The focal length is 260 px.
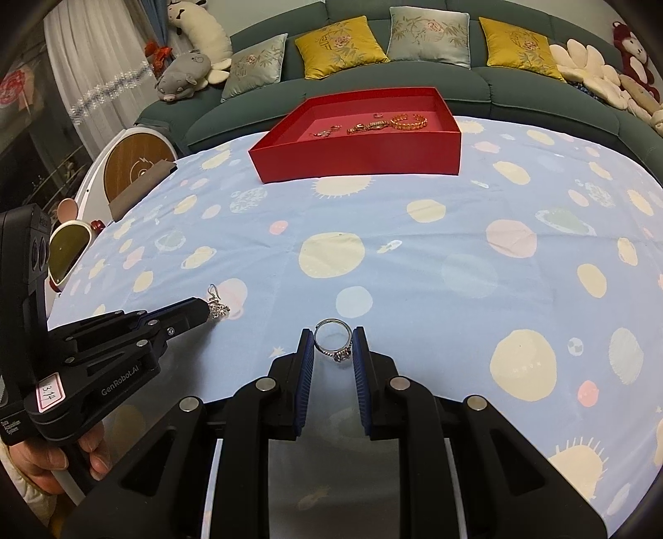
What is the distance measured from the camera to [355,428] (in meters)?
0.115

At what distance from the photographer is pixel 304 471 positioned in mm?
104

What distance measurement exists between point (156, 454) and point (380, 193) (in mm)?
250

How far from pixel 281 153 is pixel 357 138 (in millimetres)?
89

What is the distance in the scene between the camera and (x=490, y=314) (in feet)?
0.446

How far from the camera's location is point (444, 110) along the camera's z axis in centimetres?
27.3

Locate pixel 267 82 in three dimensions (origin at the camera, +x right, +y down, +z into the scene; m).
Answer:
(-0.342, -0.986, 1.052)

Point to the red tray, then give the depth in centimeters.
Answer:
[361,154], 24.6 centimeters

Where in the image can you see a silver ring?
[334, 341]

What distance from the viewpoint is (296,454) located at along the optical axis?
0.365 ft

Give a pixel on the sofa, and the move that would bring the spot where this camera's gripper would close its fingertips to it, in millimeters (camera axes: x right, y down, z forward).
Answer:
(489, 89), offset (559, -672, 476)

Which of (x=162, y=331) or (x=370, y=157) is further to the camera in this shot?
(x=370, y=157)

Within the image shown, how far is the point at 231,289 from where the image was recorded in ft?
0.663

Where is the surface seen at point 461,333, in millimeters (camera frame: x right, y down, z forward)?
(77, 38, 135)

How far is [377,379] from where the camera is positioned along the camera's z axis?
78 mm

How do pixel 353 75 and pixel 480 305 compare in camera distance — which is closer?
pixel 480 305

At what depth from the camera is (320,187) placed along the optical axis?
0.270 metres

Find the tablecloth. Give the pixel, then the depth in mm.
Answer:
[414, 265], 174 mm

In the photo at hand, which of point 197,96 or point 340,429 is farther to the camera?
point 197,96

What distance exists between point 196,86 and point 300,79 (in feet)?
2.012

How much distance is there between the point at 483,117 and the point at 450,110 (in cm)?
13.5
